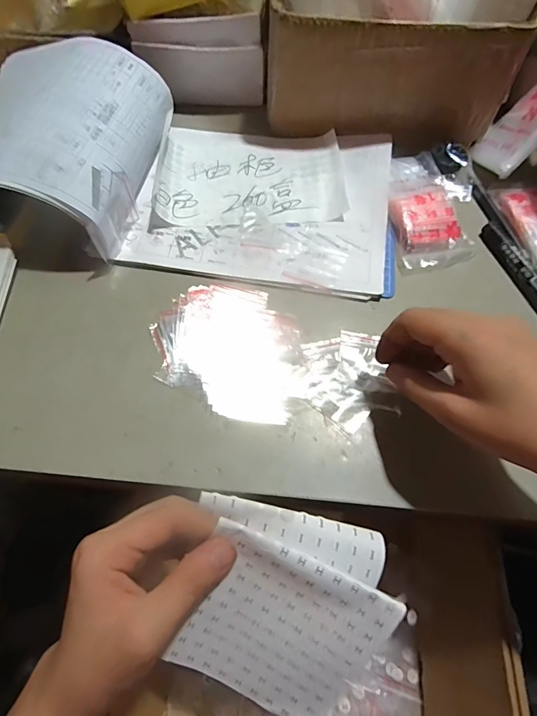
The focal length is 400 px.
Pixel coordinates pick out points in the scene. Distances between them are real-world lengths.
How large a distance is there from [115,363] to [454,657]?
37.3 centimetres

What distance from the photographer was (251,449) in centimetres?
30.6

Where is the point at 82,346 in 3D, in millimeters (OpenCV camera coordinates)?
(-167, -11, 346)

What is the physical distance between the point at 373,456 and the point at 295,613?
0.119 m

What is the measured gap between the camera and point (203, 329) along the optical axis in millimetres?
346

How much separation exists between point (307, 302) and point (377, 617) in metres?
0.241

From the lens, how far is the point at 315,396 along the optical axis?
12.88 inches

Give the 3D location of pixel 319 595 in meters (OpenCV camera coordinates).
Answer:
(0.031, 0.147, 0.254)

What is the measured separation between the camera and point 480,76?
0.407m

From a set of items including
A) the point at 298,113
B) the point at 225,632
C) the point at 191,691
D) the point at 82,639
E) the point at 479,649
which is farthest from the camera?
the point at 298,113

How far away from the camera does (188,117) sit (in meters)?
0.481

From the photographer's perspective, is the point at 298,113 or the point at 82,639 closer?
the point at 82,639

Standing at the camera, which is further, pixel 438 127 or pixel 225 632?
pixel 438 127

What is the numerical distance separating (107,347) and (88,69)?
0.931ft

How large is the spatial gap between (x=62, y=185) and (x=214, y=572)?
328 mm

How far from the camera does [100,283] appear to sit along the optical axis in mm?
372

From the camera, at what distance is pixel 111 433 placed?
1.026 feet

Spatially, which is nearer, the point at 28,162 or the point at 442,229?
the point at 28,162

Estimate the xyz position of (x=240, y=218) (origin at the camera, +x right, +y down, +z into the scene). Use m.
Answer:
(-0.030, -0.146, 0.410)

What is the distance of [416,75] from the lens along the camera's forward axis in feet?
1.321

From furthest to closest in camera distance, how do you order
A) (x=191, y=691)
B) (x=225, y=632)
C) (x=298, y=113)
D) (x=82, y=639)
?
1. (x=298, y=113)
2. (x=191, y=691)
3. (x=225, y=632)
4. (x=82, y=639)

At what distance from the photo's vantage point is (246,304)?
1.179 feet

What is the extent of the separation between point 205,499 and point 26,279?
283mm
